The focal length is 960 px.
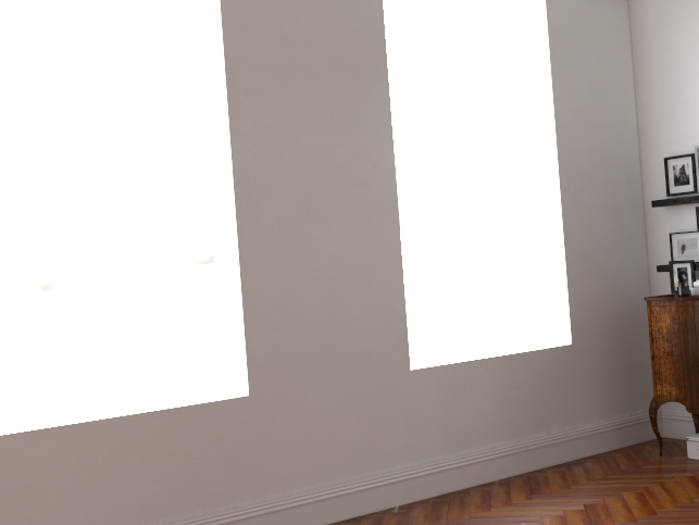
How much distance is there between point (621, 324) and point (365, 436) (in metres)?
2.71

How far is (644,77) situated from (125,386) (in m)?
12.9

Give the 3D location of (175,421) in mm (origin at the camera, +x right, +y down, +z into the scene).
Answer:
(-997, 909, 5481)

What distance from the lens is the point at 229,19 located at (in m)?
5.82

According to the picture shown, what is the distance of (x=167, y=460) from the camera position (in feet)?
17.9

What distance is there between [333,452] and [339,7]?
290cm

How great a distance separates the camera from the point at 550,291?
7672 mm

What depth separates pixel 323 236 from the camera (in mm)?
6167

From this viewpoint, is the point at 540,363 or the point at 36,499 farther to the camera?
the point at 540,363

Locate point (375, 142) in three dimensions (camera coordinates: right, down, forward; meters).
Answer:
(0.17, -0.80, 6.46)

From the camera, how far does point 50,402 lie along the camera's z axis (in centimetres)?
1655

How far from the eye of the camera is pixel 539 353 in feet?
24.0

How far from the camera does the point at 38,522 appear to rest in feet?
16.3

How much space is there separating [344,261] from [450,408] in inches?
53.2

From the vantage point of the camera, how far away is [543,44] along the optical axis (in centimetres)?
759

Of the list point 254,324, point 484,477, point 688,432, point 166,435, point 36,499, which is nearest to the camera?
point 36,499

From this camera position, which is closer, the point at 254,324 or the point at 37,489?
the point at 37,489

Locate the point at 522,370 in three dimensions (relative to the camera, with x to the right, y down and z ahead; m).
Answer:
(1.27, 0.80, 7.20)

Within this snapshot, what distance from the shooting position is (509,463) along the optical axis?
23.1 feet

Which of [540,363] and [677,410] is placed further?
[677,410]

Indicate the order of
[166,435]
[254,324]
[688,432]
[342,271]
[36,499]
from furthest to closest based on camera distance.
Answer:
[688,432] > [342,271] > [254,324] > [166,435] > [36,499]

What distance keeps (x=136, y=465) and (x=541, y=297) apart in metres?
3.74

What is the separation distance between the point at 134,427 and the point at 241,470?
0.76 m
